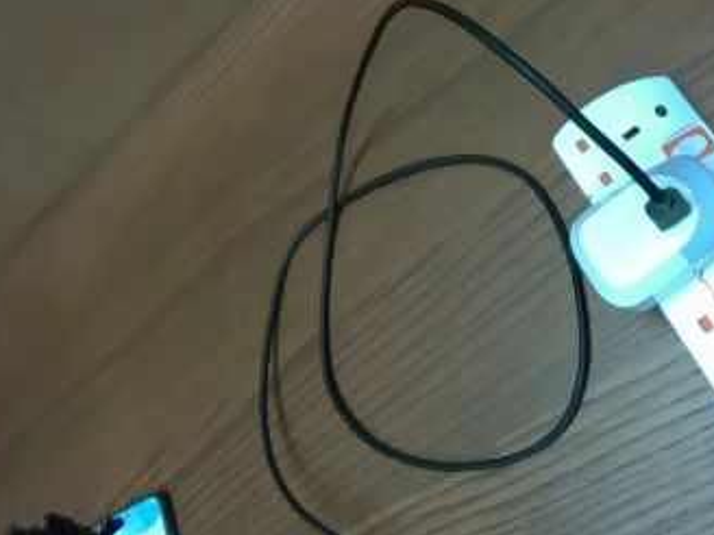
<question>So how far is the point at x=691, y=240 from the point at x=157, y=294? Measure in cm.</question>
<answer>40.8</answer>
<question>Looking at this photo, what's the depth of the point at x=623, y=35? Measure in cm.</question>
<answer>37.5</answer>
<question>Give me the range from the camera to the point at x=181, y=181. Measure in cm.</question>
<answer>57.2</answer>
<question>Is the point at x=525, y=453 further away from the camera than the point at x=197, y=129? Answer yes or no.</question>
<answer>No</answer>
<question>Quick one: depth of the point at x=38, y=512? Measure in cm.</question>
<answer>61.3</answer>
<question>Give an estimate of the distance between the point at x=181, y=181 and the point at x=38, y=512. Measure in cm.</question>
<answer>30.1</answer>
